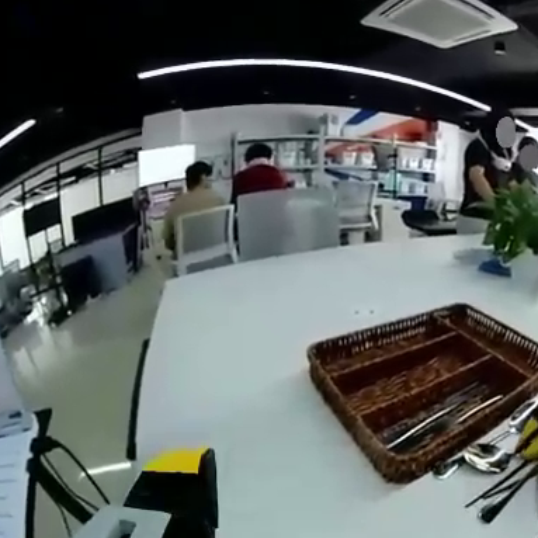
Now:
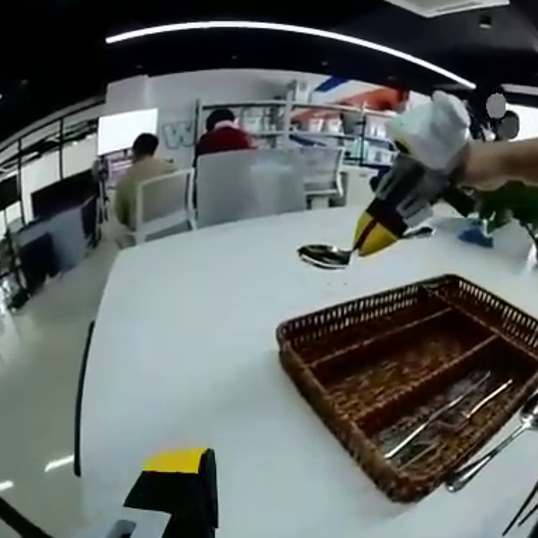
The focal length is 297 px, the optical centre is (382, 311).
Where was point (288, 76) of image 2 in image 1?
[319, 110]
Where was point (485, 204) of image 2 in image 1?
[499, 235]
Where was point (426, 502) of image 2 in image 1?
[416, 484]
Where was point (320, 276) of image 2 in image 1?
[350, 304]
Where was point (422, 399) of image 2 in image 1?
[422, 405]
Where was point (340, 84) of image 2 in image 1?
[370, 117]
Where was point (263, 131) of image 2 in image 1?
[298, 165]
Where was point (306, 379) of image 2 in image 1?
[327, 386]
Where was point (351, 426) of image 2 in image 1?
[357, 419]
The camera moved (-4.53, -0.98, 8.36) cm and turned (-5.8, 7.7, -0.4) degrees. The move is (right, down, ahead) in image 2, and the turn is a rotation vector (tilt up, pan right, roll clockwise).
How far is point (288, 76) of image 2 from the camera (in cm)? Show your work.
Same point in image 1: (319, 110)
Lens distortion: too large to triangulate
Depth by eye ≈ 334.8 cm
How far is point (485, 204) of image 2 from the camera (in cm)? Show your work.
Same point in image 1: (499, 235)
Lens distortion: too large to triangulate
Depth by eye ≈ 78.3 cm
